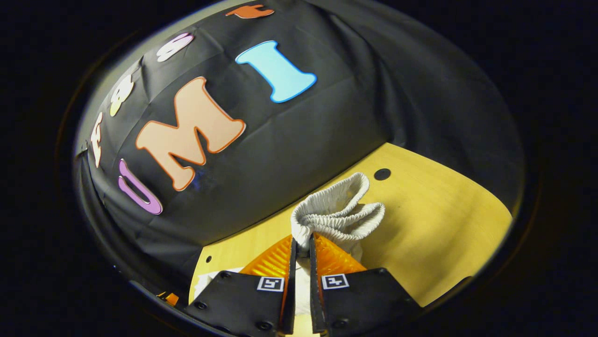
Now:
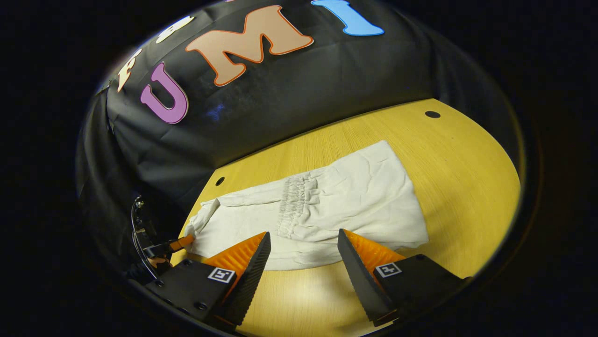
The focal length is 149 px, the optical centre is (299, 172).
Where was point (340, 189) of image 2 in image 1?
hidden
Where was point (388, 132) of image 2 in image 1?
hidden
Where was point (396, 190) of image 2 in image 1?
hidden
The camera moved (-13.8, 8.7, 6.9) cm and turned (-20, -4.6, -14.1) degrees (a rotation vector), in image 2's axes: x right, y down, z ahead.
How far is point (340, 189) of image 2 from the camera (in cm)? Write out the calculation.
Match in image 1: hidden, so can't triangulate
Depth ≈ 26.5 cm
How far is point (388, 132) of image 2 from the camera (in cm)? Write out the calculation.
Match in image 1: hidden, so can't triangulate
Depth ≈ 36.5 cm
